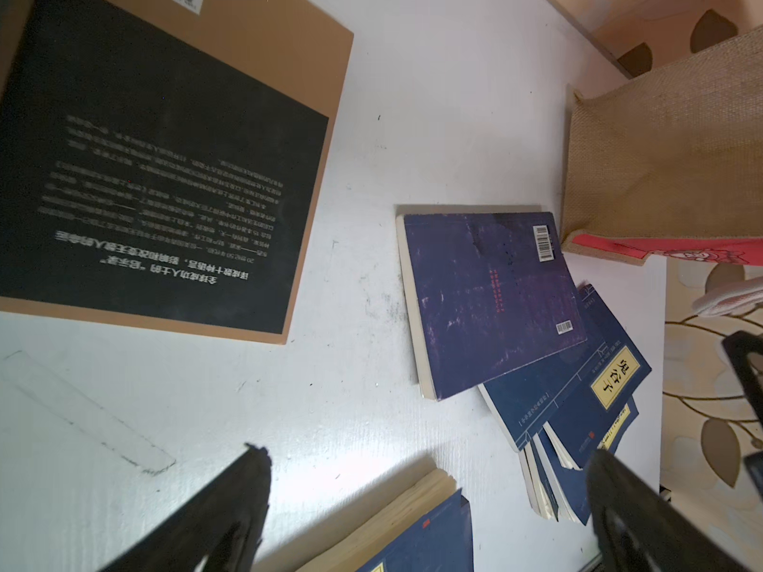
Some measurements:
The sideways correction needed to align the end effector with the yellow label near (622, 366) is 246 millimetres to the right.
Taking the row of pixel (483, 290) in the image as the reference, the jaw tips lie below it.
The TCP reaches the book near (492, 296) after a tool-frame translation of 60 millimetres to the right, 56 millimetres down and 200 millimetres forward.
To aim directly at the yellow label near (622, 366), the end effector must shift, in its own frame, down.
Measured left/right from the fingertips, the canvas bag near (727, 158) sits 276 millimetres to the right.
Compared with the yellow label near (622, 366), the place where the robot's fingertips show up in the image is lower.
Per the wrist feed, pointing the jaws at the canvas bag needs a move up.
